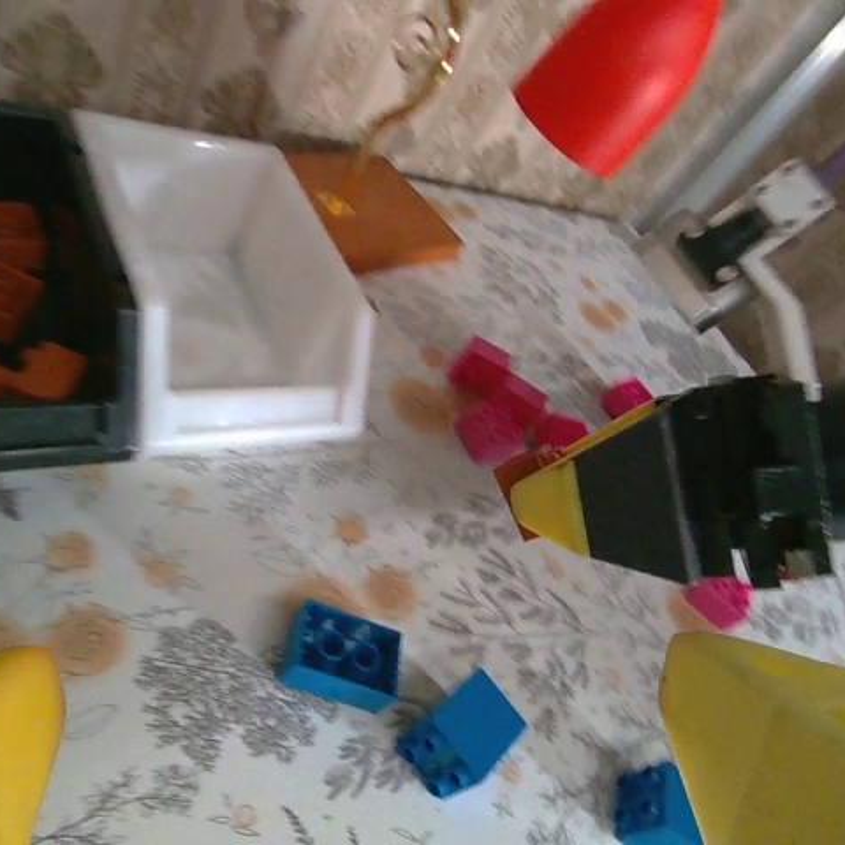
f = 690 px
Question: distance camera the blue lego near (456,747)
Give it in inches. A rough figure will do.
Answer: Around 11 inches.

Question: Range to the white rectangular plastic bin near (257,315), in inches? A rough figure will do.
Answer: 17 inches from the camera.

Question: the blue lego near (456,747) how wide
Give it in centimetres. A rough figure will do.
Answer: I'd say 3 centimetres.

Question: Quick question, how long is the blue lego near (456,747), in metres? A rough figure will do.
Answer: I'd put the blue lego near (456,747) at 0.05 metres.

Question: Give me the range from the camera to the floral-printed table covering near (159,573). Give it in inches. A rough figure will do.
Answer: I'd say 12 inches.

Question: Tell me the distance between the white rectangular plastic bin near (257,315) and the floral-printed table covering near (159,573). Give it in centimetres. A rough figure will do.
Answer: I'd say 18 centimetres.

